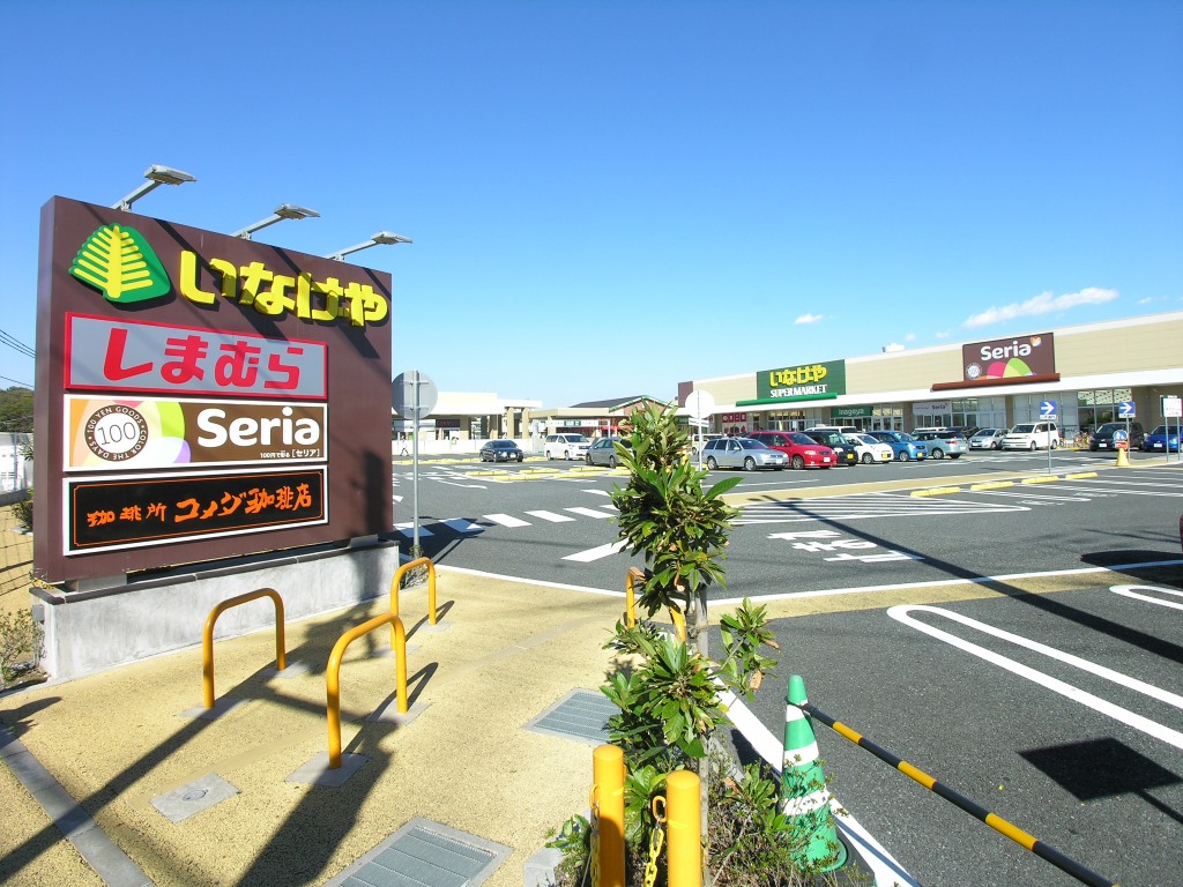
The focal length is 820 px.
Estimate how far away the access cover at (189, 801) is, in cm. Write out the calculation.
Edges: (160, 813), (229, 782)
Physical size ≈ 34.1 cm
Apparent size = √((229 − 160)² + (813 − 782)²) = 76 px
Distance = focal length × physical size ÷ apparent size = 820 × 34.1 ÷ 76 = 367.9 cm
